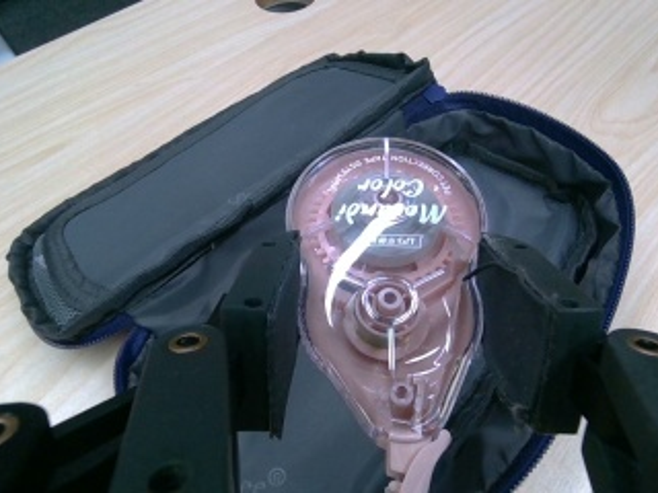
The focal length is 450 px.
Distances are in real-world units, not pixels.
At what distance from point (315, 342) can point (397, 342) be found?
0.058 feet

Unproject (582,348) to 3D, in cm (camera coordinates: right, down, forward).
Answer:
(4.2, 1.7, 7.0)

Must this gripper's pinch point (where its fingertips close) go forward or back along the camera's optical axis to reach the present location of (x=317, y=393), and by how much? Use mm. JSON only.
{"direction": "forward", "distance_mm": 67}

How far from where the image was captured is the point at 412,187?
11.0 centimetres

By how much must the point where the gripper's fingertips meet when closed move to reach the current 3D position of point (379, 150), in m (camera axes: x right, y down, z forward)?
(-0.002, -0.033, 0.007)

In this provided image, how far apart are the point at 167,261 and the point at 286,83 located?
141 millimetres

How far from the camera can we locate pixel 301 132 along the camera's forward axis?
219mm

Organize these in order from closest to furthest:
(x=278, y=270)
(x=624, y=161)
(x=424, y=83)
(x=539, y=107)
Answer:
(x=278, y=270) < (x=424, y=83) < (x=624, y=161) < (x=539, y=107)

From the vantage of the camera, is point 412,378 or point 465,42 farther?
point 465,42

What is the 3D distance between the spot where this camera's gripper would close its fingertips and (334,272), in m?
0.02

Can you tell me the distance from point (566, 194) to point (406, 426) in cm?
17.9

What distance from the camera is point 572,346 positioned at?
0.07 meters

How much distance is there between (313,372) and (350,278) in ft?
0.32

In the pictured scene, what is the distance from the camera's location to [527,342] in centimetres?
7.7

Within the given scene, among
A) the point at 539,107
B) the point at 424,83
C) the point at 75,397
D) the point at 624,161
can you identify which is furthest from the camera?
the point at 539,107

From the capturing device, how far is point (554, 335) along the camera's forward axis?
70 millimetres

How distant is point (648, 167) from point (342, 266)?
0.782ft

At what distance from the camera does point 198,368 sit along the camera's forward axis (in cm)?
6.3

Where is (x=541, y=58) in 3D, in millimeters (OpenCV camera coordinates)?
(151, -133, 307)

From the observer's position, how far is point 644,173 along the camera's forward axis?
0.24 m

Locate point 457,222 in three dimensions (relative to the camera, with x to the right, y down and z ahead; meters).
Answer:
(0.031, -0.006, 0.105)

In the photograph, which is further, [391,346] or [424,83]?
[424,83]

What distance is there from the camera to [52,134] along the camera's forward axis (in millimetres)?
289

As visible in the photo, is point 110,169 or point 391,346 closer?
point 391,346

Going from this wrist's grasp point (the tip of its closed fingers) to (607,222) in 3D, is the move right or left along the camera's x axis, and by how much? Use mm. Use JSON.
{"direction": "right", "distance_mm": 102}

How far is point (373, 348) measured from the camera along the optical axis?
9.1 centimetres

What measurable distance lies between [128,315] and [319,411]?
0.08 metres
